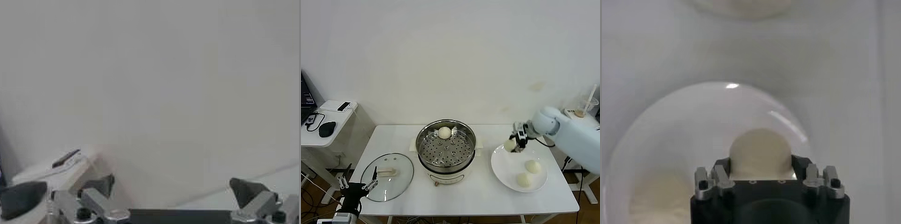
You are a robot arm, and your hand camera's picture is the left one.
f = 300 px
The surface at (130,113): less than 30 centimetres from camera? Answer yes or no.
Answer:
no
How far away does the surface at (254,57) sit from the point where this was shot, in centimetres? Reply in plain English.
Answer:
The range from the camera to the surface at (254,57) is 64.7 centimetres.
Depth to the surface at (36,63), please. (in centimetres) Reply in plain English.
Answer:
The surface at (36,63) lies at roughly 73.4 centimetres from the camera.
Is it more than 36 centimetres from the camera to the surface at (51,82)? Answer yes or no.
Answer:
yes
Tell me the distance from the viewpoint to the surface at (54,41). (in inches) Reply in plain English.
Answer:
The distance between the lens and the surface at (54,41) is 28.2 inches.
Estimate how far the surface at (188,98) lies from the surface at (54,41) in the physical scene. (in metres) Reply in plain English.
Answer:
The distance of the surface at (54,41) from the surface at (188,98) is about 0.348 metres.
